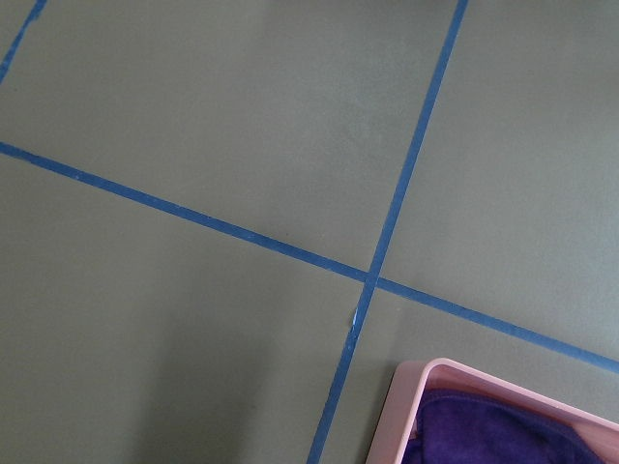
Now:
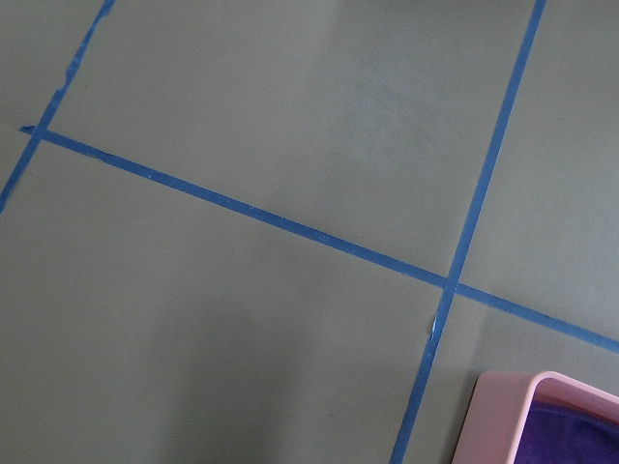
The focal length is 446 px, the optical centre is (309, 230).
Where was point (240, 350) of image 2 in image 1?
[165, 346]
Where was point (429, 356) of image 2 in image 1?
[350, 348]
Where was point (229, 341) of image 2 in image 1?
[155, 337]
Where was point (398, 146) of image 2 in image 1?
[322, 145]
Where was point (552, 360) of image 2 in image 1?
[468, 349]
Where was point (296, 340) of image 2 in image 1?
[220, 335]
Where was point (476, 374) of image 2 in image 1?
[394, 364]
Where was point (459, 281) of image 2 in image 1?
[380, 275]
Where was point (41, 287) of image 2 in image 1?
out of view
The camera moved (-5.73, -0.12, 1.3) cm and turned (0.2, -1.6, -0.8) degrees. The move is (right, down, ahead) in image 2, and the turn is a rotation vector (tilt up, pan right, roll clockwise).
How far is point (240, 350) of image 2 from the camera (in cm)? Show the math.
Match in image 1: (165, 346)
Lens distortion: small
With the camera's turn undone = (165, 346) rotated by (-0.2, 1.6, 0.8) degrees = (177, 345)
Disparity in x = 177 - 240 = -63 px
Pixels from centre = 177 - 309 = -132 px
Depth = (focal length * move right - pixels from centre * move ahead) / disparity = (446 * (-5.73) - (-132) * 1.3) / (-63) = (-2555.58 - (-171.6)) / (-63) = -2383.98 / (-63) = 37.8 cm
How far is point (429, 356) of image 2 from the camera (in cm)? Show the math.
Match in image 1: (350, 348)
Lens distortion: small
With the camera's turn undone = (350, 348) rotated by (-0.2, 1.6, 0.8) degrees = (361, 351)
Disparity in x = 361 - 429 = -68 px
Pixels from centre = 361 - 309 = 52 px
Depth = (focal length * move right - pixels from centre * move ahead) / disparity = (446 * (-5.73) - 52 * 1.3) / (-68) = (-2555.58 - 67.6) / (-68) = -2623.18 / (-68) = 38.6 cm
